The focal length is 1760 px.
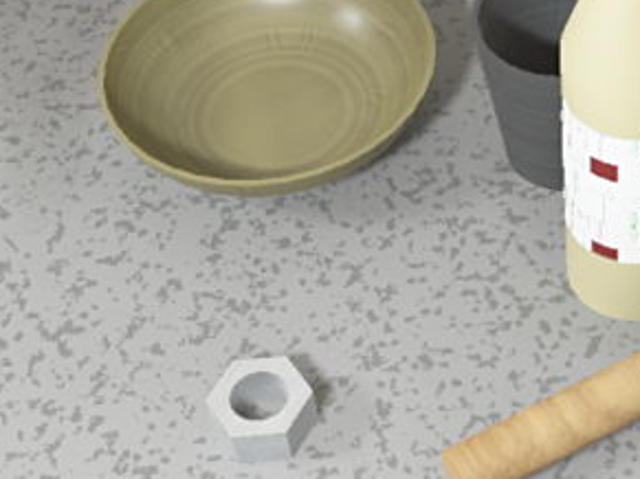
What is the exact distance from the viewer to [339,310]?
785mm

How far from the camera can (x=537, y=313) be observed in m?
0.770

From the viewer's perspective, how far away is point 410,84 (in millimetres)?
841

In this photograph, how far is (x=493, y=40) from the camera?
798 mm

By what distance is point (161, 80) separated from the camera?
2.864 ft

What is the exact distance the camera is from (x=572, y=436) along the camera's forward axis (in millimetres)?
704

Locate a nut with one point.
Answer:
(256, 387)

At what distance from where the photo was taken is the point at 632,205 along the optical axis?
702 mm

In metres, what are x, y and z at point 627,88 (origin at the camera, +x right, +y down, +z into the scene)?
(0.116, -0.057, 0.654)

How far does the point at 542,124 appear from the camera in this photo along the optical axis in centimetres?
77.1
